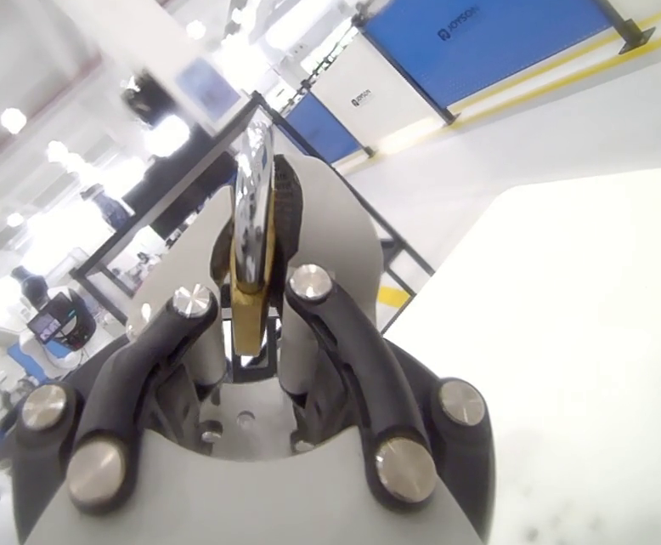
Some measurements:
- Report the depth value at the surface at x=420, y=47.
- 2.825 meters
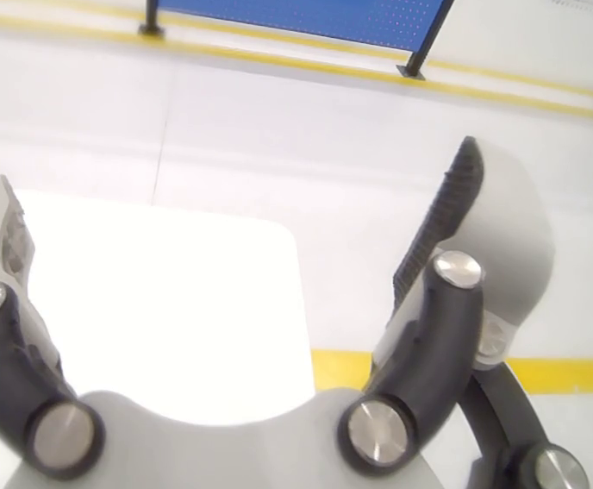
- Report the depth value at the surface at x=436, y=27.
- 2.122 meters
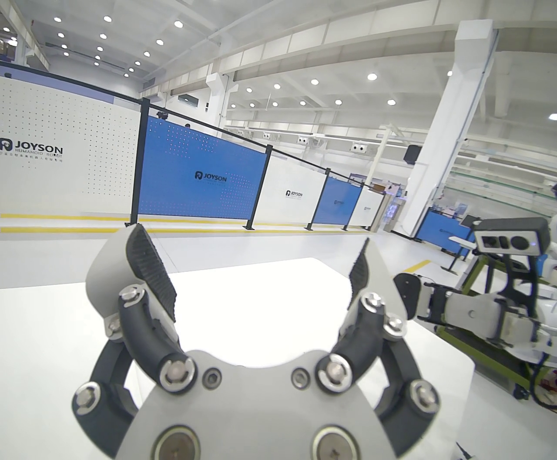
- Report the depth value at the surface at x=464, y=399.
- 0.390 meters
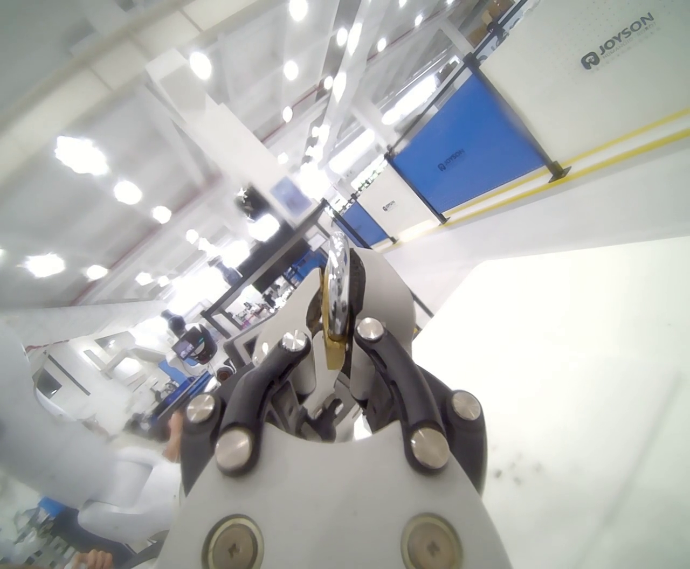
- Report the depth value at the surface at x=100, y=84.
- 2.198 meters
